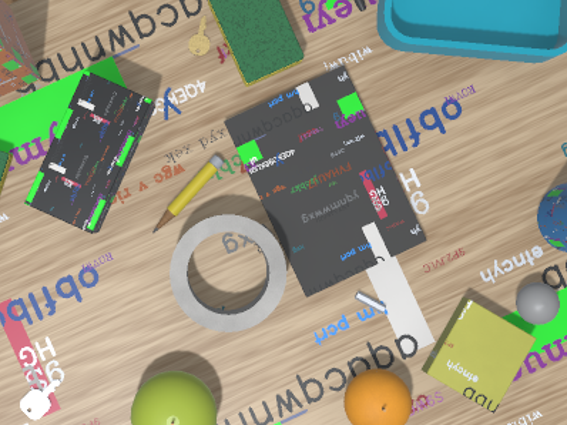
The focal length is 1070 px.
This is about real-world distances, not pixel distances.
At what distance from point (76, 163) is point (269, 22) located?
22.4cm

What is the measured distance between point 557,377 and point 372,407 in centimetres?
19.6

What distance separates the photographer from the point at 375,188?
1.029 metres

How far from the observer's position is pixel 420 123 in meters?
1.042

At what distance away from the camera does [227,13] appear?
39.10 inches

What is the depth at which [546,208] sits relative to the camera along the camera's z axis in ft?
3.345

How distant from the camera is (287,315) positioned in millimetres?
1033

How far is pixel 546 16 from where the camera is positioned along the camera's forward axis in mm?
1048

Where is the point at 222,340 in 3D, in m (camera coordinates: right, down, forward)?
(-0.058, 0.122, 1.028)

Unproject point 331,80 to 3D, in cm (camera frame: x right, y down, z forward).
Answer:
(4.6, -12.6, 102.6)

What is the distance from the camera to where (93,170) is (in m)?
0.952

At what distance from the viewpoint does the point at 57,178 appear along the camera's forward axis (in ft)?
3.115

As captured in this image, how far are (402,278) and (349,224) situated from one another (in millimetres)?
74
